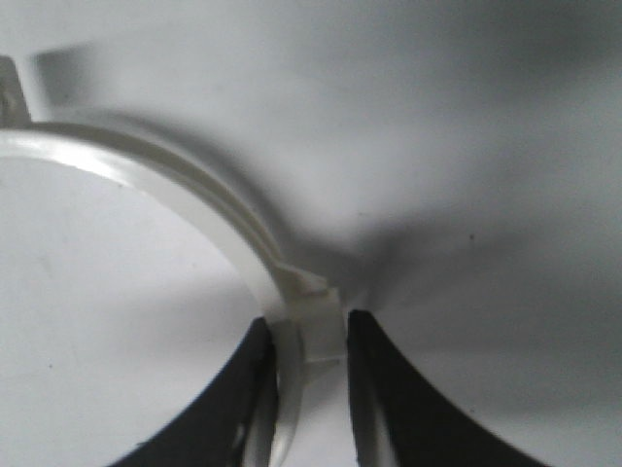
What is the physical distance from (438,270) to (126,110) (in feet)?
0.314

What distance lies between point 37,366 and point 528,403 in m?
0.150

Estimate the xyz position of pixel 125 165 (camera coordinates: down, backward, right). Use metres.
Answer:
(-0.014, -0.117, -0.044)

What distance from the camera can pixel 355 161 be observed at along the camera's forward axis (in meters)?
0.129

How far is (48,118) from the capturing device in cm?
12.9

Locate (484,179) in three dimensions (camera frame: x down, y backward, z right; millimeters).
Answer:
(-11, -129, 47)

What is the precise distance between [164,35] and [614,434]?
0.173 meters

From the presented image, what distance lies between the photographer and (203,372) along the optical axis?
14.7cm

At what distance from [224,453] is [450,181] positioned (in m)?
0.092

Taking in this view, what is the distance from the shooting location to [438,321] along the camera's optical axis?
0.458 feet

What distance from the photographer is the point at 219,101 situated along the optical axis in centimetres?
12.6

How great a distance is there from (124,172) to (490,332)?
0.109m

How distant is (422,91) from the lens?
0.124 meters

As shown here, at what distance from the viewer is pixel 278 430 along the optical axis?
6.9 centimetres

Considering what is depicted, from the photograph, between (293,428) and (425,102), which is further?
(425,102)

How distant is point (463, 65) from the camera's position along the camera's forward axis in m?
0.122

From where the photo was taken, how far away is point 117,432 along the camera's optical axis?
0.154 m

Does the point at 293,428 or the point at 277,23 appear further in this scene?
the point at 277,23

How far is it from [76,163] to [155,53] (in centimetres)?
3.4

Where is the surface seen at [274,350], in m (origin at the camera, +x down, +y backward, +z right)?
(0.025, -0.095, -0.007)
